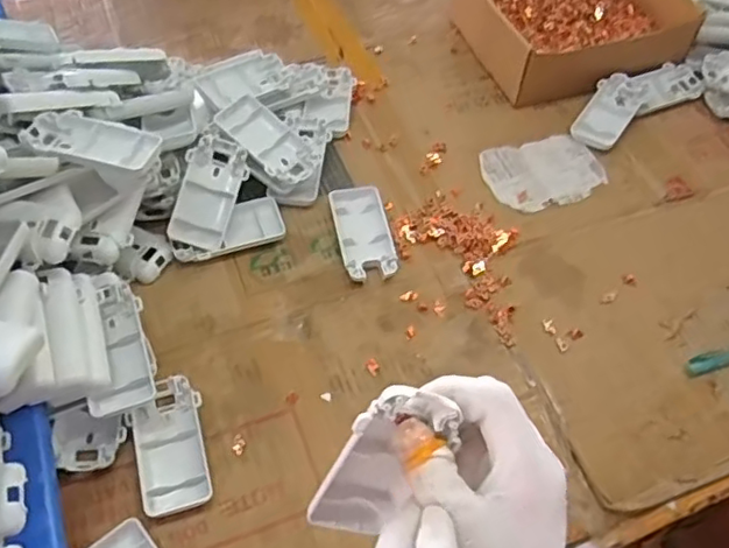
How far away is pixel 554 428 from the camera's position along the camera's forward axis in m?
0.506

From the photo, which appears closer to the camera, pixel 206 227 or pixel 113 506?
pixel 113 506

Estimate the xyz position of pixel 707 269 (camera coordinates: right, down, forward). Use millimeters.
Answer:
(302, -4, 599)

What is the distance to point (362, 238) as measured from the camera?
58.3cm

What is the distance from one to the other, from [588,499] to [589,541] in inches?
1.10

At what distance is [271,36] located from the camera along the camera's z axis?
74.2cm

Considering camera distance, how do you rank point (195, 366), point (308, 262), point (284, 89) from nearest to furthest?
point (195, 366) → point (308, 262) → point (284, 89)

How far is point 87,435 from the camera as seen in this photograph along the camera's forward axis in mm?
482

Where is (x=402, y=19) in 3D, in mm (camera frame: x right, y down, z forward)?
(43, -288, 770)

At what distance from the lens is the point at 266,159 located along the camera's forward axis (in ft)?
1.938

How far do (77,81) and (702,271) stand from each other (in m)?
0.544

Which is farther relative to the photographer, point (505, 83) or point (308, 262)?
point (505, 83)

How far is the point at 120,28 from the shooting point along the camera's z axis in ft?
2.420

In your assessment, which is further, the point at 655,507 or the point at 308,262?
the point at 308,262

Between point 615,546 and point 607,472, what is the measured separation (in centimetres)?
4.9

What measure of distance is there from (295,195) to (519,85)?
26.0cm

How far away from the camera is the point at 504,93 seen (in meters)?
0.700

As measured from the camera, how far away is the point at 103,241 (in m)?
0.515

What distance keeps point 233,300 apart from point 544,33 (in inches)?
17.62

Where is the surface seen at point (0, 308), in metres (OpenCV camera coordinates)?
(-0.224, 0.021, 0.418)

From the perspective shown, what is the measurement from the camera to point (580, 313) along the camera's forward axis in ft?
1.845

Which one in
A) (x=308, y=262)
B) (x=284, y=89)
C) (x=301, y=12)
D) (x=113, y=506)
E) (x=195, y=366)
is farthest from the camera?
(x=301, y=12)

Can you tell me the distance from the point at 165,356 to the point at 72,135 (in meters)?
0.180
